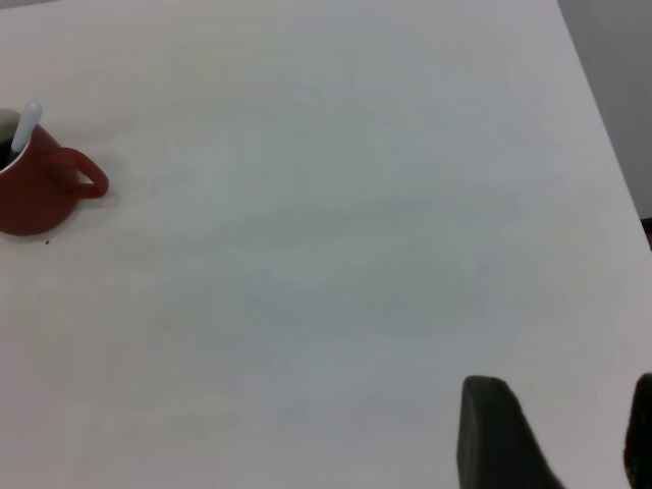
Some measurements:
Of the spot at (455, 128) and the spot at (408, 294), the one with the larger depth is the spot at (455, 128).
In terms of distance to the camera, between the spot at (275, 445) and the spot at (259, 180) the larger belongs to the spot at (259, 180).
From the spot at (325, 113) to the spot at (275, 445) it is 12.8 inches.
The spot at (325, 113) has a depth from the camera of 24.4 inches.
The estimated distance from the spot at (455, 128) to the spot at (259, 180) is 7.7 inches.
